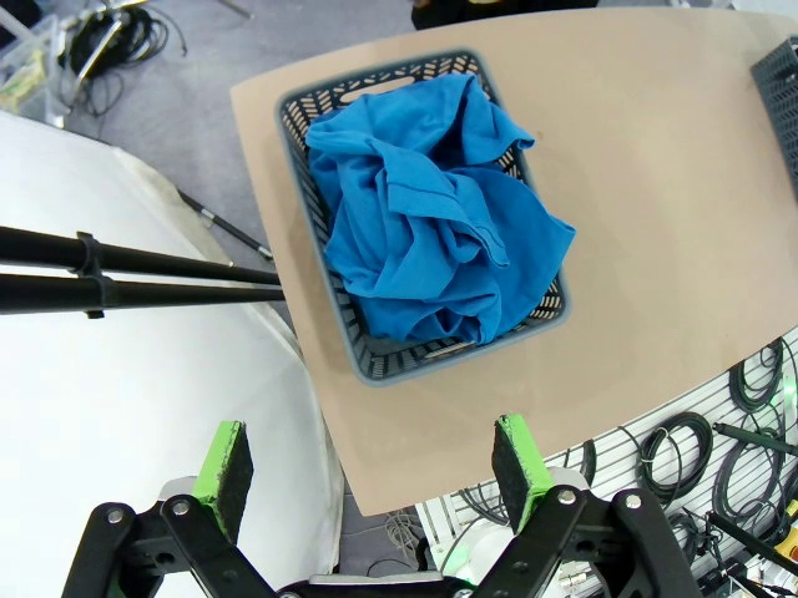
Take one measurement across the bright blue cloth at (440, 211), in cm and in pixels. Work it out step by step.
True size ≈ 19.7 cm
Edges: (329, 262), (514, 178)
Size in pixels = √((514 − 329)² + (262 − 178)²) = 203 px
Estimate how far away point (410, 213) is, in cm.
33.8
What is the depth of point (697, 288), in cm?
56.2
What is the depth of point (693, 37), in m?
0.559
